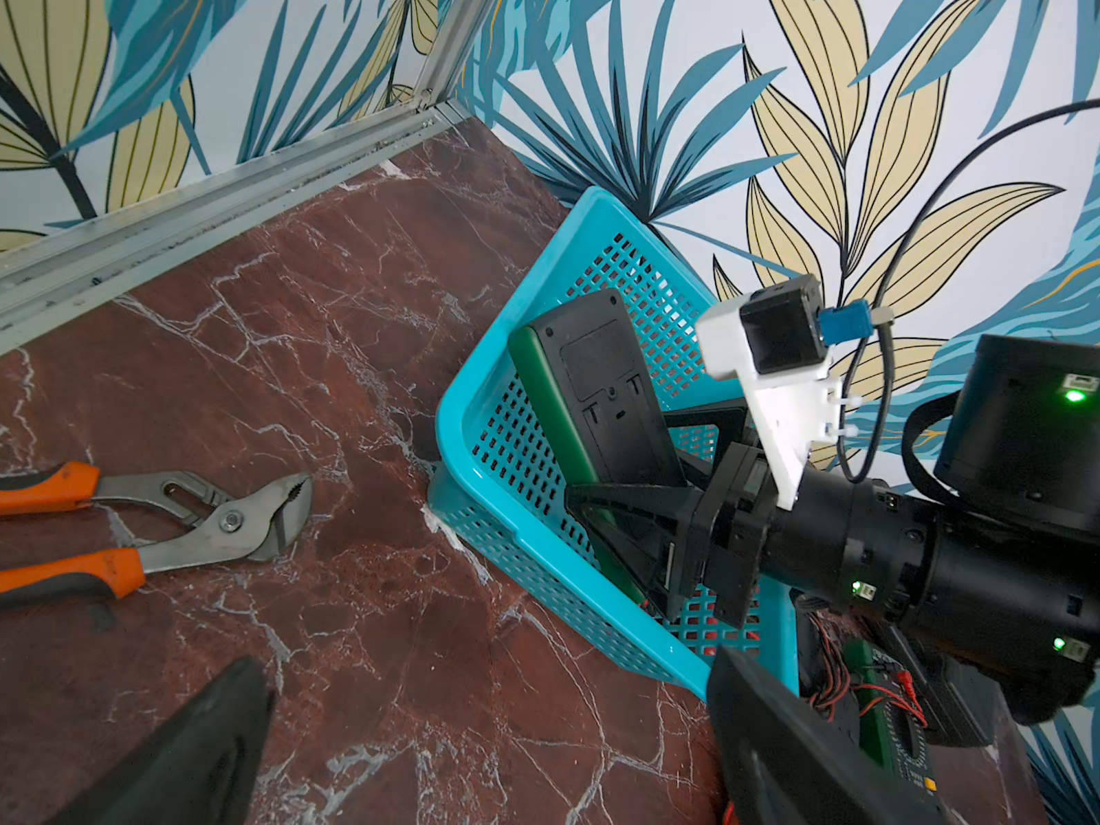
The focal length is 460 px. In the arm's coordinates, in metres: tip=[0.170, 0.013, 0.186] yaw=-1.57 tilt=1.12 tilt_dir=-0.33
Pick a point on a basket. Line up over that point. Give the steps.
Basket: pixel (479, 471)
Going straight down, the gripper lands at: (279, 695)
Offset right in the picture ≈ 0.052 m
Offset up in the picture ≈ 0.088 m
Picture right, in the arm's axes = (cos(yaw), sin(yaw)) = (cos(-1.57), sin(-1.57)) = (0.001, -1.000)
Picture up, in the arm's axes = (-sin(yaw), cos(yaw)) = (1.000, 0.001)
Move = offset right × picture right + offset up × picture up = 0.052 × (0.001, -1.000) + 0.088 × (1.000, 0.001) = (0.088, -0.052) m
New position = tip + move = (0.170, 0.013) + (0.088, -0.052) = (0.258, -0.039) m
Distance to move = √(0.088² + (-0.052)²) = 0.102 m
Lined up before the move (within 0.02 m)? 0.102 ≥ 0.02, so no
